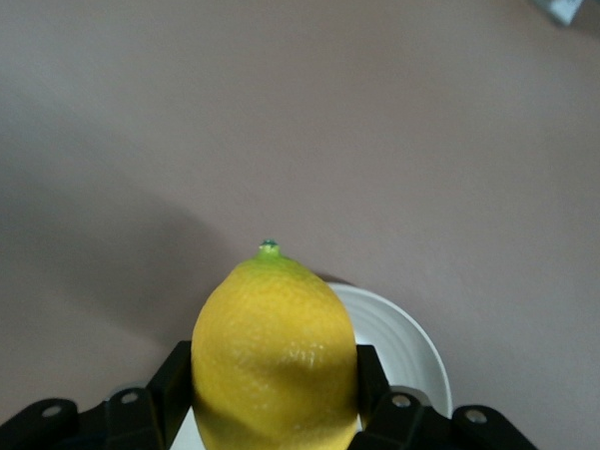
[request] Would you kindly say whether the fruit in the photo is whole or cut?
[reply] The fruit is whole.
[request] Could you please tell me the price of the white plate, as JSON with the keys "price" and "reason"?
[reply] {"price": null, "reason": "The photo can't show what the plate cost."}
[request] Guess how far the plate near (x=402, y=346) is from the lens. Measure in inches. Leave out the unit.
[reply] 11
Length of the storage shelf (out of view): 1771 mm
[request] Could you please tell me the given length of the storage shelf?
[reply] 1771 mm
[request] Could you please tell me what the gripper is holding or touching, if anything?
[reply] A yellow lemon
